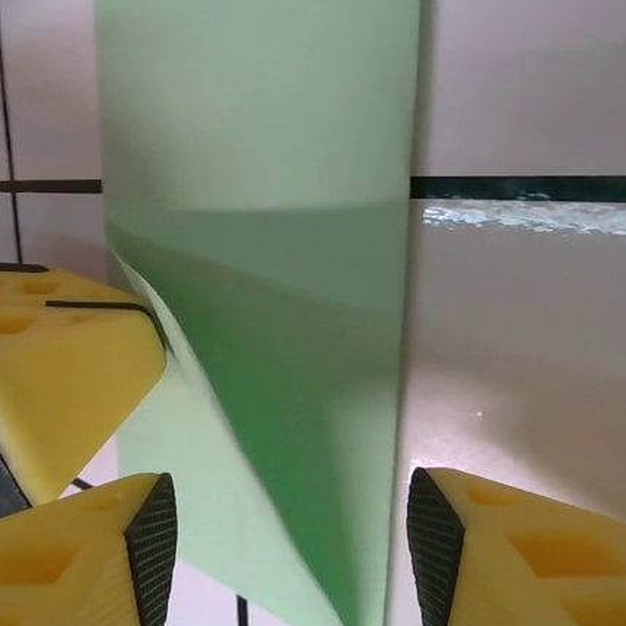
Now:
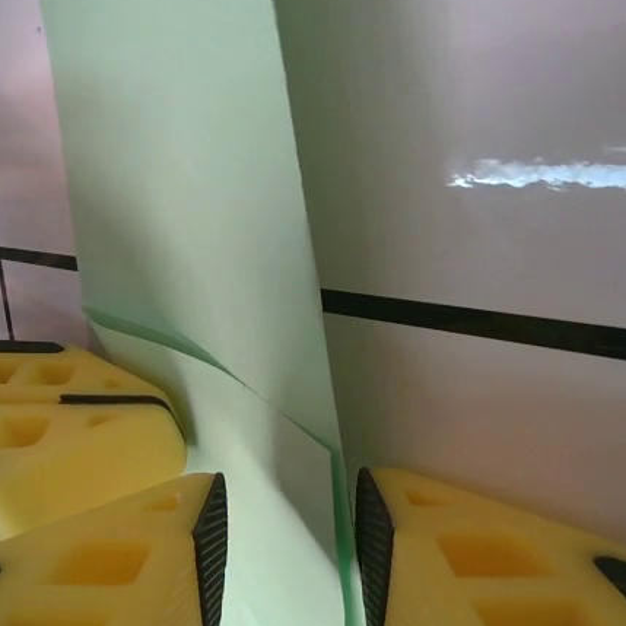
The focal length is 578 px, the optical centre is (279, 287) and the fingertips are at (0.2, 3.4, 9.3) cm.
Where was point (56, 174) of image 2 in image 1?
[87, 104]
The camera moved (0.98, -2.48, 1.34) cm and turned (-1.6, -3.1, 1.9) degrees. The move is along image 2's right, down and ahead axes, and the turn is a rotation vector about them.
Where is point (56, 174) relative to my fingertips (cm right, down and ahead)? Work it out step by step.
Match in image 1: (87, 104)
Lens distortion: small
Corrected for the turn = (87, 104) rotated by (1.6, 3.1, -1.9) degrees = (113, 95)
Parallax in y = 95 - 174 = -79 px
Pixels from centre = 95 - 287 = -192 px
Depth = (focal length * move down - pixels from centre * move ahead) / parallax = (578 * (-2.48) - (-192) * 1.34) / (-79) = (-1433.44 - (-257.28)) / (-79) = -1176.16 / (-79) = 14.9 cm
Right of the camera = (x - centre x) * depth / focal length = (56 - 279) * 14.9 / 578 = -5.7 cm
Down from the camera = (y - centre y) * depth / focal length = (174 - 287) * 14.9 / 578 = -2.9 cm
From the fingertips = (right, down, depth) - fingertips = (-5.7, -2.9, 14.9) - (0.2, 3.4, 9.3) = (-5.9, -6.3, 5.6) cm
Between the fingers? no
